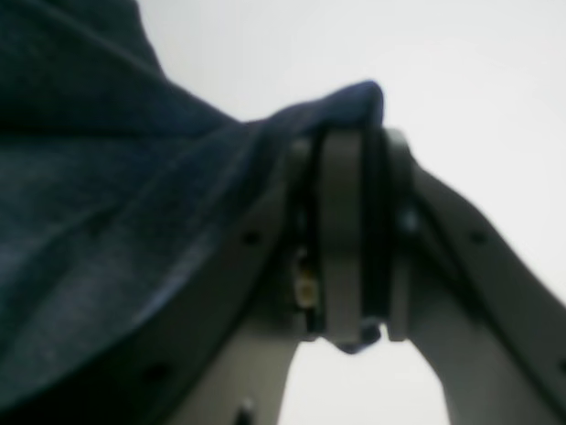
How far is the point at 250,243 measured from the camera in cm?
8.8

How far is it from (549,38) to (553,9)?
0.107 feet

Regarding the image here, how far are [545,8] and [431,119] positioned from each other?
0.176 m

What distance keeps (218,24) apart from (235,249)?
1.629 feet

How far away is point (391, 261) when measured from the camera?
0.317 feet

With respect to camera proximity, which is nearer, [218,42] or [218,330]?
[218,330]

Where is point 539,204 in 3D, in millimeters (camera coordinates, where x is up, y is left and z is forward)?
(10, -366, 666)

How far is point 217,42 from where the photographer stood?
0.549 m

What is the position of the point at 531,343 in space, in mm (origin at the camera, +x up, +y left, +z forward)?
(-16, -31, 59)

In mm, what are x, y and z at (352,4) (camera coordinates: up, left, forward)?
(219, -74, 513)

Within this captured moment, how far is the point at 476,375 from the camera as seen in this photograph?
7.0 cm

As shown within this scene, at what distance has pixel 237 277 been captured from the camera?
78mm

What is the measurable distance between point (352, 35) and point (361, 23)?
0.016 metres

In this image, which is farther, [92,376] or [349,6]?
[349,6]

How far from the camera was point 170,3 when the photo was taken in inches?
20.51

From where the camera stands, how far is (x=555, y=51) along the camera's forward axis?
0.528 m

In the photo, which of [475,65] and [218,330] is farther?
[475,65]

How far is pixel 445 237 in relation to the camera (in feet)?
0.265

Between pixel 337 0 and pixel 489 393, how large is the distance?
1.676 feet

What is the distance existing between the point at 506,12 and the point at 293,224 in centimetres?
52.5

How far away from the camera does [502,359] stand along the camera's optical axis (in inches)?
2.37
